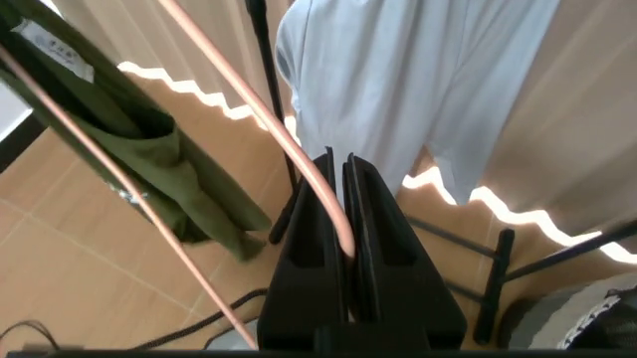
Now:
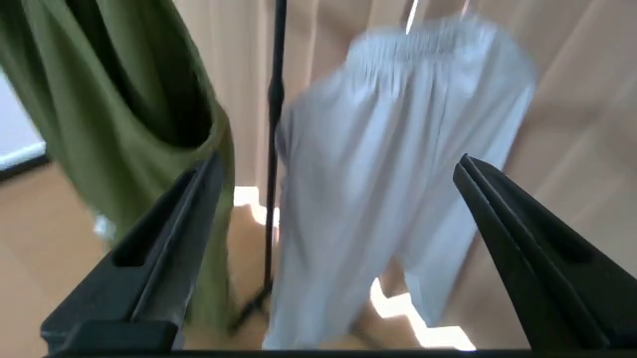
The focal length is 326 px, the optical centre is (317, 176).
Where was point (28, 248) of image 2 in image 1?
[67, 217]
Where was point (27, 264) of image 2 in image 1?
[74, 231]
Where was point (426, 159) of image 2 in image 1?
[451, 42]
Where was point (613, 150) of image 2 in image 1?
out of view
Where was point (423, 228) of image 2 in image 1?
[449, 111]
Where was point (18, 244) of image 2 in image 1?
[56, 216]
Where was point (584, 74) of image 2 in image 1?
out of view
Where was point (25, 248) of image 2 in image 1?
[64, 218]
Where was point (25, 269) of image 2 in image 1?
[75, 236]
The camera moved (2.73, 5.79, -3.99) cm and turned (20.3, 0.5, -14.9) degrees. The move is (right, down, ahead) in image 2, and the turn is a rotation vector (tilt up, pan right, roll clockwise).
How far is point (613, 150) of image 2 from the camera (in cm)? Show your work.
Same point in image 1: out of view, so can't triangulate
Depth: about 53.7 cm
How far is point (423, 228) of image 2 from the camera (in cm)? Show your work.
Same point in image 1: (449, 111)
Lens distortion: small
Without the rotation = (449, 111) rotated by (-20.3, -0.5, 14.9) degrees = (444, 263)
Disparity in y = 263 - 228 = 35 px
Pixels from centre = 263 - 176 = 87 px
Depth = (focal length * move down - pixels from centre * move ahead) / disparity = (326 * 5.79 - 87 * (-3.99)) / 35 = (1887.54 - (-347.13)) / 35 = 2234.67 / 35 = 63.8 cm
